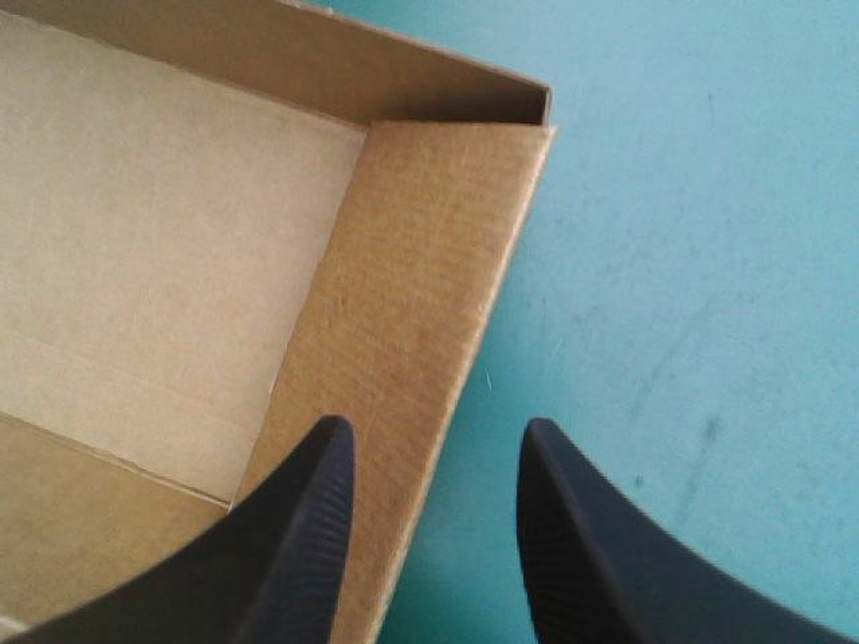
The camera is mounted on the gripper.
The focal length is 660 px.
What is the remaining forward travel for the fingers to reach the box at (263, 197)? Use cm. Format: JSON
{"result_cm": 18.8}

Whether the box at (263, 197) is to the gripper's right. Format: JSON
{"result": false}

